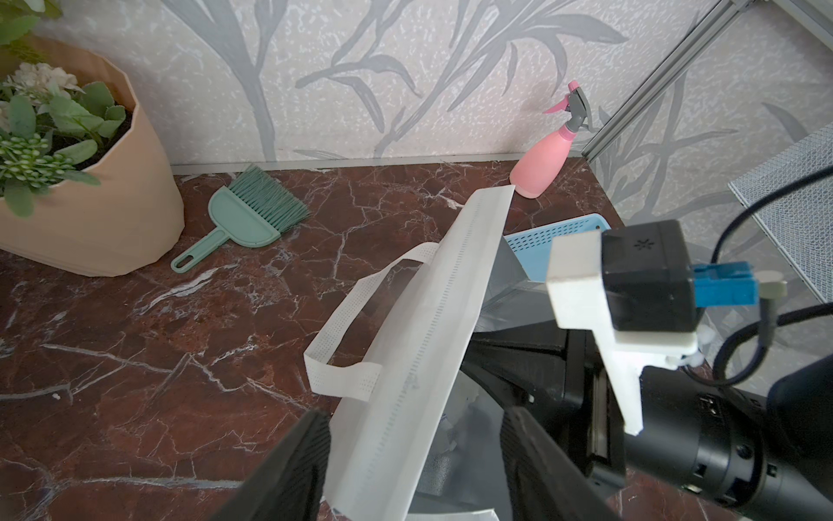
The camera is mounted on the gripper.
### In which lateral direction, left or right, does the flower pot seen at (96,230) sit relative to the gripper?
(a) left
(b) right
(a)

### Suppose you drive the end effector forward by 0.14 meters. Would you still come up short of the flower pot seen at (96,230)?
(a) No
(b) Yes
(b)

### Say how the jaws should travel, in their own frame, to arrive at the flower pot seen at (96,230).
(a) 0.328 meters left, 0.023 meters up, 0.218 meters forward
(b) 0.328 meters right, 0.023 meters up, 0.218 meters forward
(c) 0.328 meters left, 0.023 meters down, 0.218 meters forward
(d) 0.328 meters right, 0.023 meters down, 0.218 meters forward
(c)

